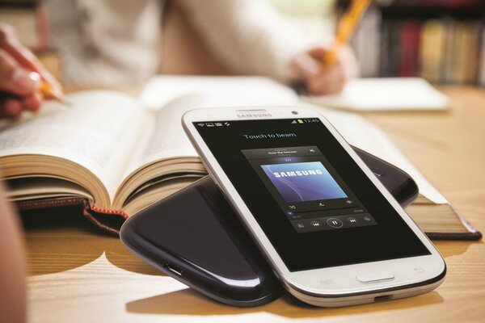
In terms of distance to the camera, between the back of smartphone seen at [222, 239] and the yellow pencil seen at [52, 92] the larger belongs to the yellow pencil.
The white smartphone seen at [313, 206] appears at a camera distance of 40.3 centimeters.
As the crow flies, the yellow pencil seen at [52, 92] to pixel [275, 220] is 25.5 centimeters.
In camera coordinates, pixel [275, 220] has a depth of 39.2 centimeters.
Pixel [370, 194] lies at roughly 41.6 centimeters from the camera.
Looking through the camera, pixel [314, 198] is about 40.7 centimeters away.
